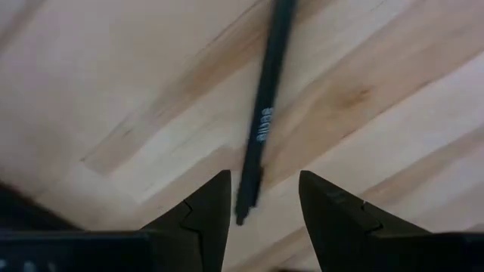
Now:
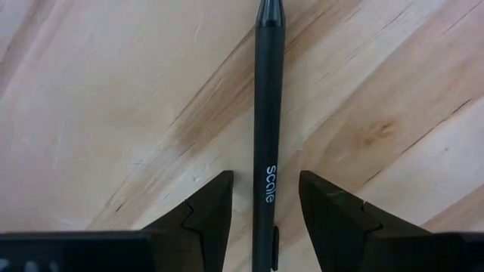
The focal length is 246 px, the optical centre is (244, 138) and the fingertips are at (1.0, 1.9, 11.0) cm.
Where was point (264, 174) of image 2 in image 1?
[259, 115]
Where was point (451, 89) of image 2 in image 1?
[423, 65]
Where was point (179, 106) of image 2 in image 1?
[193, 50]
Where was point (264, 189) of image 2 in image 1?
[257, 128]
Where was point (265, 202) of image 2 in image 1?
[256, 140]
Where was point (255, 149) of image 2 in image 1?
[257, 96]
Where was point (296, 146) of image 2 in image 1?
[289, 96]
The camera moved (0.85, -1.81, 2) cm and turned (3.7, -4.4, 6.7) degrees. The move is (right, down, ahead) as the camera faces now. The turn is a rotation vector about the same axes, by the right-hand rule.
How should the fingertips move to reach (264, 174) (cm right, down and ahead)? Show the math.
Match in image 1: (259, 115)
Lens distortion: small
Without the rotation = (259, 115) rotated by (-3.7, 4.4, -6.7) degrees = (276, 128)
Disparity in y = 128 - 174 = -46 px
Pixels from centre = 128 - 138 = -10 px
Depth = (focal length * move down - pixels from centre * move ahead) / disparity = (246 * (-1.81) - (-10) * 2) / (-46) = (-445.26 - (-20)) / (-46) = -425.26 / (-46) = 9.2 cm
Right of the camera = (x - centre x) * depth / focal length = (264 - 244) * 9.2 / 246 = 0.7 cm
Down from the camera = (y - centre y) * depth / focal length = (174 - 138) * 9.2 / 246 = 1.3 cm
From the fingertips = (right, down, depth) - fingertips = (0.7, 1.3, 9.2) - (1.0, 1.9, 11.0) = (-0.3, -0.6, -1.8) cm
Would the fingertips close on that exact spot? maybe
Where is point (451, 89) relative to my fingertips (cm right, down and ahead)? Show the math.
Match in image 1: (423, 65)
Lens distortion: small
Without the rotation = (423, 65) rotated by (-3.7, 4.4, -6.7) degrees = (440, 56)
Disparity in y = 56 - 89 = -33 px
Pixels from centre = 56 - 138 = -82 px
Depth = (focal length * move down - pixels from centre * move ahead) / disparity = (246 * (-1.81) - (-82) * 2) / (-33) = (-445.26 - (-164)) / (-33) = -281.26 / (-33) = 8.5 cm
Right of the camera = (x - centre x) * depth / focal length = (451 - 244) * 8.5 / 246 = 7.2 cm
Down from the camera = (y - centre y) * depth / focal length = (89 - 138) * 8.5 / 246 = -1.7 cm
From the fingertips = (right, down, depth) - fingertips = (7.2, -1.7, 8.5) - (1.0, 1.9, 11.0) = (6.2, -3.6, -2.5) cm
Would the fingertips close on that exact spot? no
